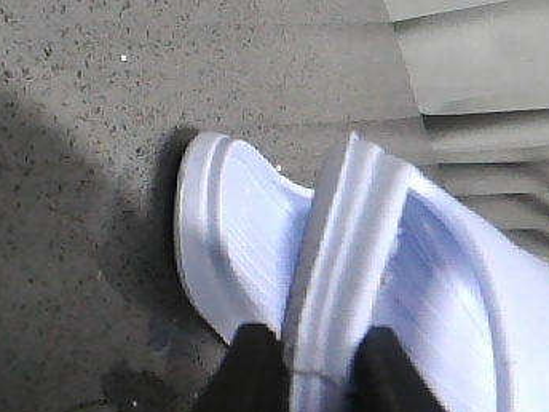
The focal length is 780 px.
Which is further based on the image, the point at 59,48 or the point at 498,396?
the point at 59,48

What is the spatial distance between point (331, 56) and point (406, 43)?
29.4cm

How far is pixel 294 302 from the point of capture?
0.107 metres

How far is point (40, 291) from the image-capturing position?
10.35 inches

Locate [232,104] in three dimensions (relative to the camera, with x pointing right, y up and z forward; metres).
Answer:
(-0.022, 0.053, 0.408)

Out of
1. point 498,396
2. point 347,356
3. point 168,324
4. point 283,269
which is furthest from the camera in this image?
point 283,269

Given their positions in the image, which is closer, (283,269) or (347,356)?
(347,356)

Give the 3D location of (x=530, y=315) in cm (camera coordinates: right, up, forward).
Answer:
(4.9, -2.1, 14.9)

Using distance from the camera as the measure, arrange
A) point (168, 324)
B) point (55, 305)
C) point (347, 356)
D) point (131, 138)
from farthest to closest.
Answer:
1. point (168, 324)
2. point (131, 138)
3. point (55, 305)
4. point (347, 356)

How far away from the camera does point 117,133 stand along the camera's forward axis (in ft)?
1.004

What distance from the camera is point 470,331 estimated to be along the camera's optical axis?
14.8 cm

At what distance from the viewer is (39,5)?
0.263 meters

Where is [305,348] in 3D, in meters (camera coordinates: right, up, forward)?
(0.004, -0.018, 0.101)

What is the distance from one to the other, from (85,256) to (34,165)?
0.042 metres

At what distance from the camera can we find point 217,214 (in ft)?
1.071

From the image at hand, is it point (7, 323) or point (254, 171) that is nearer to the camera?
point (7, 323)

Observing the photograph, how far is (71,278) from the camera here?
0.279 meters

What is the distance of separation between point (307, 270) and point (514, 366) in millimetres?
52

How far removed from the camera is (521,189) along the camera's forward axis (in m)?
1.140

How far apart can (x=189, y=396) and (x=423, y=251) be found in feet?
0.759

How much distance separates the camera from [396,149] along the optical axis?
80.0 cm

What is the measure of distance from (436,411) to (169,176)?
26.5cm

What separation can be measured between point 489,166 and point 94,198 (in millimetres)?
883
